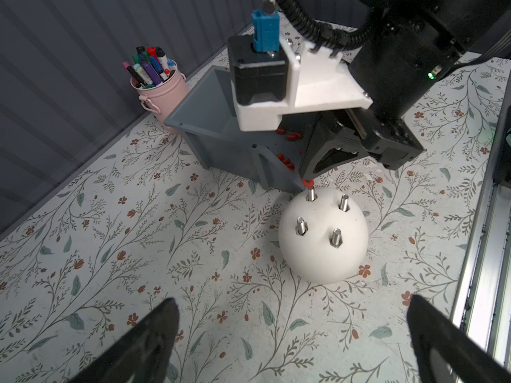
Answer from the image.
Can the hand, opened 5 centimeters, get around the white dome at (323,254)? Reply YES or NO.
NO

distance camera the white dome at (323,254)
approx. 25.5 centimeters

